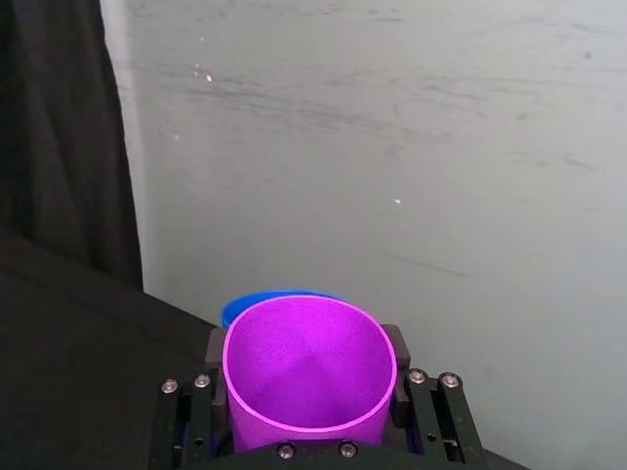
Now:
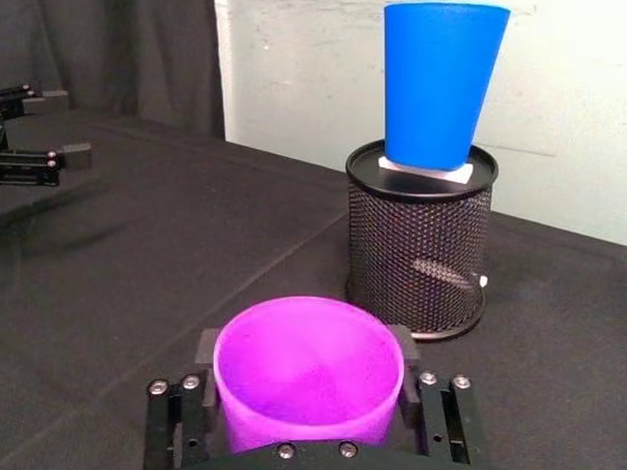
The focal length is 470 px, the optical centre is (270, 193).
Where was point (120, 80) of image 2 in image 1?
[10, 179]
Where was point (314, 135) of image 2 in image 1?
[230, 231]
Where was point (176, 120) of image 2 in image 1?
[79, 215]
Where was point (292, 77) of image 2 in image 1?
[205, 171]
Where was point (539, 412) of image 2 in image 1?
out of view
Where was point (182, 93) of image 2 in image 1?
[84, 186]
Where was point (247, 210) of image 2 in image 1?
[133, 423]
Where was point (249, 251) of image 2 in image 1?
out of view
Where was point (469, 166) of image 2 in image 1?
out of view
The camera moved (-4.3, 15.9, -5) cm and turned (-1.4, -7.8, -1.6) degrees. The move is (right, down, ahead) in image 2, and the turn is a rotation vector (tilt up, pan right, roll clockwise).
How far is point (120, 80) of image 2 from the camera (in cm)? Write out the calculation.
In image 1: (10, 179)
Lens distortion: small
Without the rotation = (10, 179) rotated by (1.4, 7.8, 1.6) degrees = (89, 163)
Shift in y = 163 - 80 = 83 px
Pixels from centre = 163 - 193 = -30 px
Depth = (focal length × move down - pixels from centre × move ahead) / shift = (470 × 15.9 - (-30) × (-5)) / 83 = (7473 - 150) / 83 = 7323 / 83 = 88.2 cm
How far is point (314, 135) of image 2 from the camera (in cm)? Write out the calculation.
In image 1: (230, 231)
Lens distortion: small
Without the rotation = (230, 231) rotated by (1.4, 7.8, 1.6) degrees = (293, 219)
Shift in y = 219 - 135 = 84 px
Pixels from centre = 219 - 193 = 26 px
Depth = (focal length × move down - pixels from centre × move ahead) / shift = (470 × 15.9 - 26 × (-5)) / 84 = (7473 - (-130)) / 84 = 7603 / 84 = 90.5 cm
